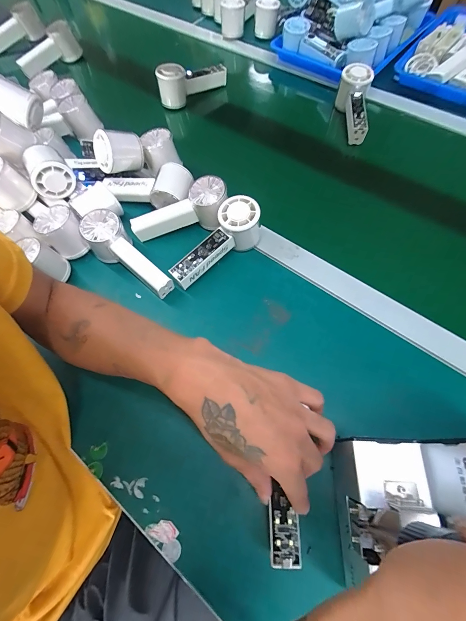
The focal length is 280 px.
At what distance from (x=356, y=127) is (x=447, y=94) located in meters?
0.241

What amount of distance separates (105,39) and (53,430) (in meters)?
1.319

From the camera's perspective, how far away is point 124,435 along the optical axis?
1.067 ft

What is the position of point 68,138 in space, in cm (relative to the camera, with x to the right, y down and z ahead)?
(-31.4, -32.9, 54.0)

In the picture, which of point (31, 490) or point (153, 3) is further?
point (153, 3)

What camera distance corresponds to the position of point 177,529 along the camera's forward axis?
0.933ft

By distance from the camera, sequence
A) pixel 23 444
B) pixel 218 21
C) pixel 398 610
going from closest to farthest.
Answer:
pixel 398 610 → pixel 23 444 → pixel 218 21

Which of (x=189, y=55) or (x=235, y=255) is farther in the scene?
(x=189, y=55)

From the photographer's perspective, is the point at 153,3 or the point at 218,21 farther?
the point at 153,3

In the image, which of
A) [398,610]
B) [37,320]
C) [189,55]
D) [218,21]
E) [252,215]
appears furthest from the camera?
[189,55]

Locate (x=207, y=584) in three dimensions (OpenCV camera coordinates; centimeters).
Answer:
(-2.4, 25.5, 26.4)

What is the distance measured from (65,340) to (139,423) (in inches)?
4.99

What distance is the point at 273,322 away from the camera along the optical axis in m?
0.391

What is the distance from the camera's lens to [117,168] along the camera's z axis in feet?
1.481

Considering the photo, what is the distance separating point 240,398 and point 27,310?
23.5 cm

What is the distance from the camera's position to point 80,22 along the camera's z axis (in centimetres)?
107.9

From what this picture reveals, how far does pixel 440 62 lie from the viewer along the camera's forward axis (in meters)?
0.583

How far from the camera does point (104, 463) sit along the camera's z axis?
312mm

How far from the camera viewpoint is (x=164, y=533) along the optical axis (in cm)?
28.2

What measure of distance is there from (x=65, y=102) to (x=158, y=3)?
2.312 ft

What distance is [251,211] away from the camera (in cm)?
37.7

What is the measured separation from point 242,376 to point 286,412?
46 millimetres

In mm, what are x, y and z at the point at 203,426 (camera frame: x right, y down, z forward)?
(-22, 87, 212)
